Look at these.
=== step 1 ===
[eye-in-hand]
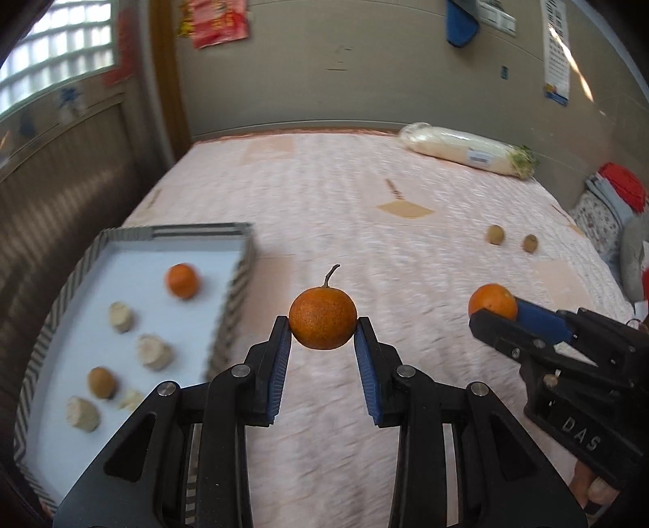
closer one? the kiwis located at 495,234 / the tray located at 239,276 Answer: That's the tray.
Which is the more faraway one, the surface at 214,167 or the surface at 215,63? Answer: The surface at 215,63 is the farther one.
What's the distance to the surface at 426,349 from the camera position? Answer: I'd say 6.9 in.
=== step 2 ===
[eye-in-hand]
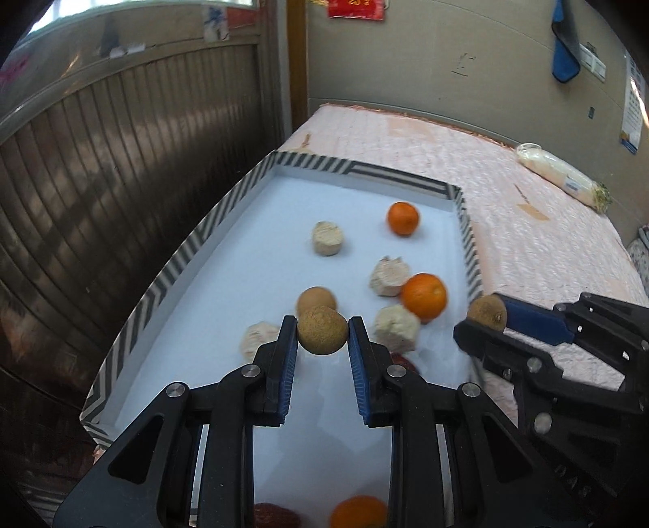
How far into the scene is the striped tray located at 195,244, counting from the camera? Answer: That's 7.3 in.
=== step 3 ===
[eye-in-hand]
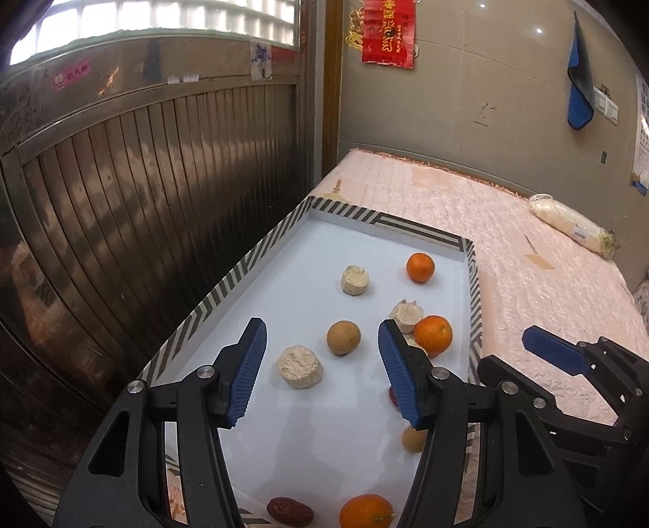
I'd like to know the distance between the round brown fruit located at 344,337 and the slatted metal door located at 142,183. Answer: Around 11.4 in.
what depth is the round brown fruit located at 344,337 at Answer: Roughly 7.2 in from the viewpoint.
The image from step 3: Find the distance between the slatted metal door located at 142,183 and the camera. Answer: Somewhere near 9.4 in.
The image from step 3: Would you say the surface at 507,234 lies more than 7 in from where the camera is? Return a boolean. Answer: True
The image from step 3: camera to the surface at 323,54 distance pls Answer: I'd estimate 20.4 in.
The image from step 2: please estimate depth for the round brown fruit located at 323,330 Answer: I'd say 4.2 in.
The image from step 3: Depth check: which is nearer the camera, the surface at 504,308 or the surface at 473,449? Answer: The surface at 473,449 is closest.
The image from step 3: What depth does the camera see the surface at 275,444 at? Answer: I'd say 5.4 in.
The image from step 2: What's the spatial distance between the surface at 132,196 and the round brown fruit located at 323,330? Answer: Somewhere around 12.3 in.
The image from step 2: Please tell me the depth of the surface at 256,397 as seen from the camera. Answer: Depth: 2.8 in.
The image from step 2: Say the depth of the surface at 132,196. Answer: About 9.9 in from the camera.
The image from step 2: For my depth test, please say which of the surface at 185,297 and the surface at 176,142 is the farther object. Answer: The surface at 176,142 is the more distant one.
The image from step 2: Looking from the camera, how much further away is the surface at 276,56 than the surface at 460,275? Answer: That's about 11.5 in.
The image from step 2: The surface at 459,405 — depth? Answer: 2.4 in or so.
